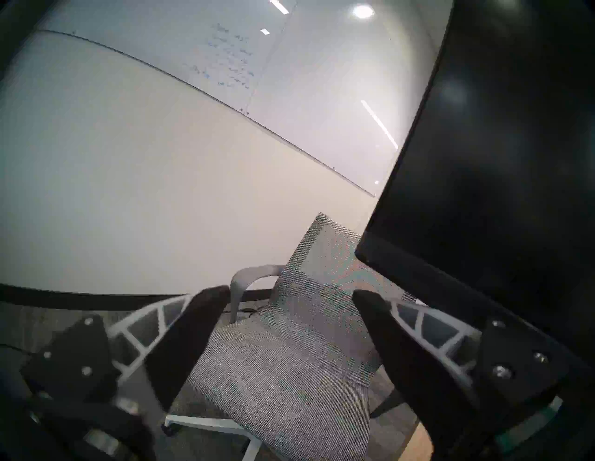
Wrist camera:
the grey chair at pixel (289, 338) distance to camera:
80.9 centimeters.
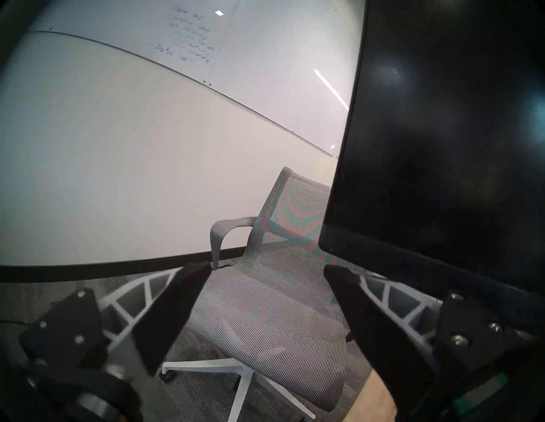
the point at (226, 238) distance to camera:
177.2 centimeters.
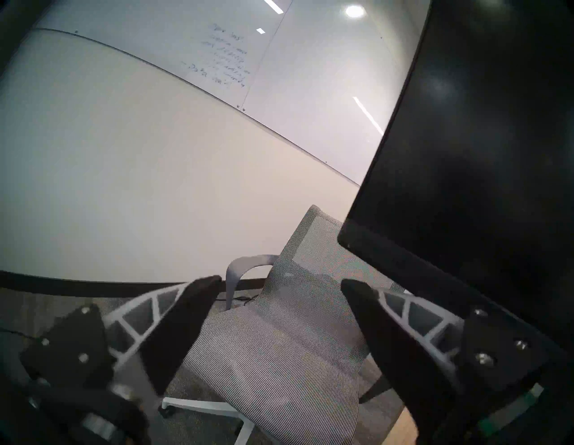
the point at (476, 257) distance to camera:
8.0 centimeters.
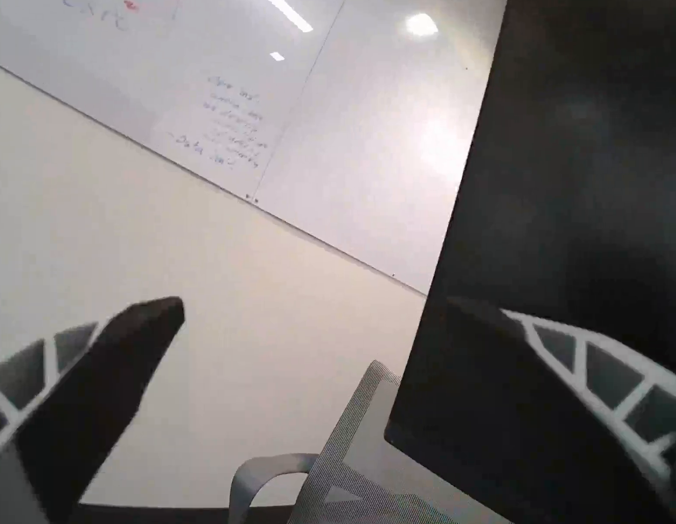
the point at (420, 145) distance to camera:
202.3 centimeters.
